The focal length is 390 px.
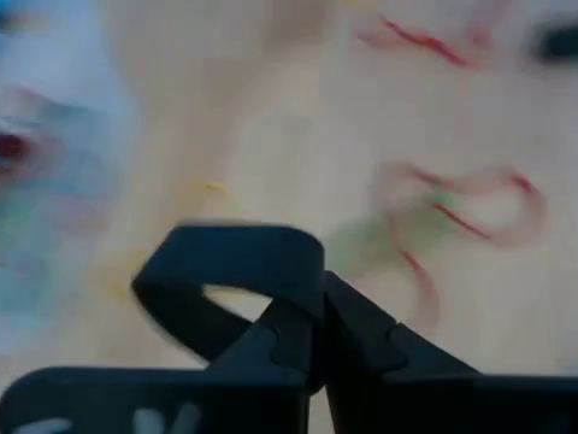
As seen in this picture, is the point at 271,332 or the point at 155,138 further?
the point at 155,138

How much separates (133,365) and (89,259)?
6.8 cm

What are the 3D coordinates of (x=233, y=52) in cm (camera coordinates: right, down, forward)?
(-4.1, -11.9, 28.2)

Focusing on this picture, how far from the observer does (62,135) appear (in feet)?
0.858

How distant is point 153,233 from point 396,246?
0.441ft

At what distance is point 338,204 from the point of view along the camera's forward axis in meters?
0.218

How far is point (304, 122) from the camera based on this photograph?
24.6cm

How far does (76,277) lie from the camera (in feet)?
0.694

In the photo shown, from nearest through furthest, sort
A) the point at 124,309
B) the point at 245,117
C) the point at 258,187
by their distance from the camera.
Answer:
the point at 124,309 < the point at 258,187 < the point at 245,117

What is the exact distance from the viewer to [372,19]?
28.1 centimetres

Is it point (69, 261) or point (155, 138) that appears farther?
point (155, 138)

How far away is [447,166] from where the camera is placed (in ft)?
0.727

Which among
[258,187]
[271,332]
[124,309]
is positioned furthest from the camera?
[258,187]

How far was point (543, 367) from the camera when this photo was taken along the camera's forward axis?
6.80 inches

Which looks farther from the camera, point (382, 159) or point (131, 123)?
point (131, 123)

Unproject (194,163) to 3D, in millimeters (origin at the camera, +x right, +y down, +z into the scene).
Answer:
(-59, -33, 240)

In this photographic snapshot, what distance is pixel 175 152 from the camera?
0.806ft

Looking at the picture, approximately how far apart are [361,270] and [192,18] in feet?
0.789

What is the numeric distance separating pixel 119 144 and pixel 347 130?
146 mm

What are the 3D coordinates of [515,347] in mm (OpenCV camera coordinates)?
(100, 58, 177)

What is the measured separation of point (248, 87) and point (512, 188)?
171mm

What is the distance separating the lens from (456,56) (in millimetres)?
257

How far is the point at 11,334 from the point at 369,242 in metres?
0.197
